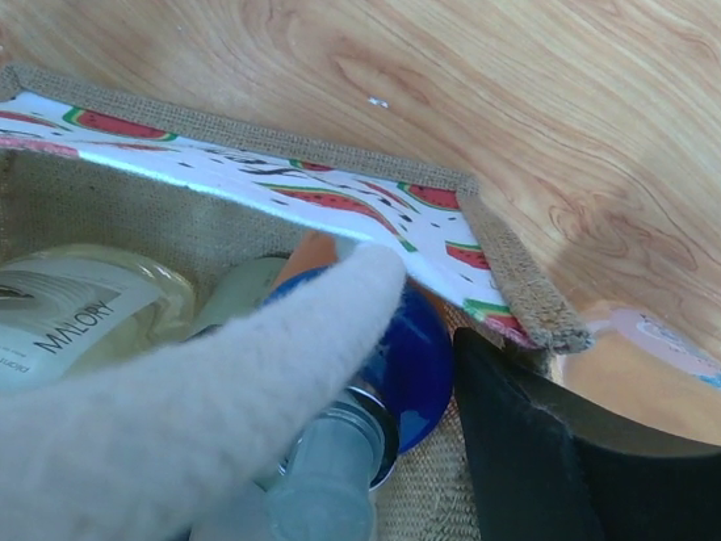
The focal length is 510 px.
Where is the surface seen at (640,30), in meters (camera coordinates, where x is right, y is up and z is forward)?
(0.125, 0.107, 0.226)

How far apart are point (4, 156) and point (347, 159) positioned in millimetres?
161

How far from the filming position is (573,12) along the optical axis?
22.5cm

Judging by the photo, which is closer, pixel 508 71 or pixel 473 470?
pixel 473 470

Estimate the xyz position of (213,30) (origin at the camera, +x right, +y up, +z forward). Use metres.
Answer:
(-0.067, 0.109, 0.232)

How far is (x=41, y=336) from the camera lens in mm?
172

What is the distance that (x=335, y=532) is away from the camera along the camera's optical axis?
7.9cm

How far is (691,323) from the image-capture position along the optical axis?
10.46 inches

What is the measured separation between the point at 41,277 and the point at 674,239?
293mm

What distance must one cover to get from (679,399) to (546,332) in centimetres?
9.9

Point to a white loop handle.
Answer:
(168, 423)

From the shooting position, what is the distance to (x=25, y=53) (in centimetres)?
23.7

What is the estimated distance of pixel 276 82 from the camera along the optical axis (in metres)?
0.238

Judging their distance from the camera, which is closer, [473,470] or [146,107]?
[473,470]

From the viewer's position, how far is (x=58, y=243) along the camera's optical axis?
262 mm

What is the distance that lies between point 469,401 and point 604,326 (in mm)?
131

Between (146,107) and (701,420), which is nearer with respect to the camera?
(701,420)

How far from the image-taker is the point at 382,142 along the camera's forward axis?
245mm
